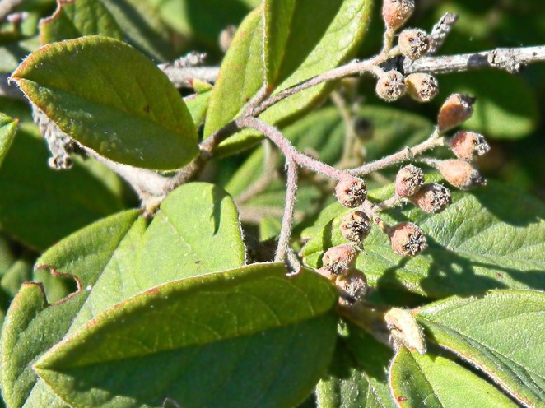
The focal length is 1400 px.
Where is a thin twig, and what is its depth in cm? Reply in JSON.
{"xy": [287, 211], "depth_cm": 17.1}
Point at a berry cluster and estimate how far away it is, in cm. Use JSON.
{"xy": [407, 173], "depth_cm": 17.0}
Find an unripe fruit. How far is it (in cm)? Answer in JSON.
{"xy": [460, 173], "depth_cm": 17.6}
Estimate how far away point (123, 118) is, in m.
0.17
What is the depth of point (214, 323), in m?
0.16
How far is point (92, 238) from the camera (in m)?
0.19
